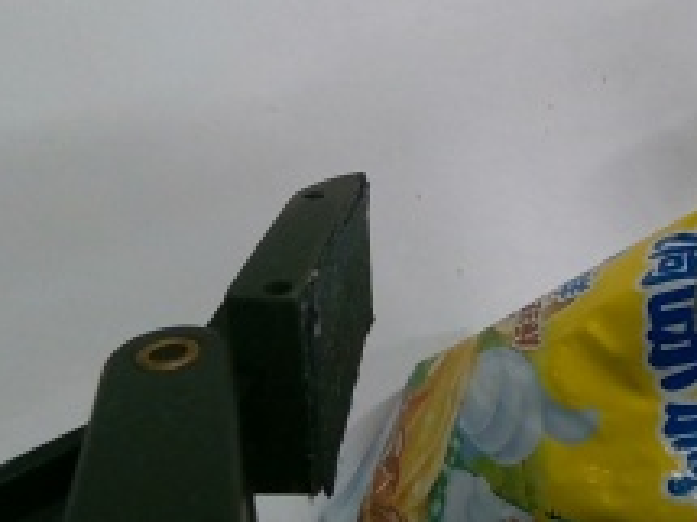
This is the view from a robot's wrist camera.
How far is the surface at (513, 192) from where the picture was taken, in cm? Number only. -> 29.1
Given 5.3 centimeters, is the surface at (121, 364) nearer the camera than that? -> nope
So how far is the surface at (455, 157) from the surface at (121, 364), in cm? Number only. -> 22.8
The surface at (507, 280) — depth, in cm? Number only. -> 27.3
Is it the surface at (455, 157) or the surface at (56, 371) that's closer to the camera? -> surface at (56, 371)
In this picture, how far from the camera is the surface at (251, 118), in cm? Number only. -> 25.5
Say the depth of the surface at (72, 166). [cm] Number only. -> 22.5
